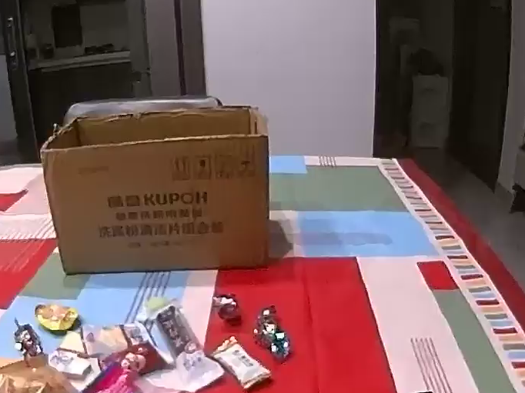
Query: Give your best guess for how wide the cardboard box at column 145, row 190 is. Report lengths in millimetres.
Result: Around 229 millimetres
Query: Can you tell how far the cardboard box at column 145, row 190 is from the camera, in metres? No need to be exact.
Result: Around 0.48 metres
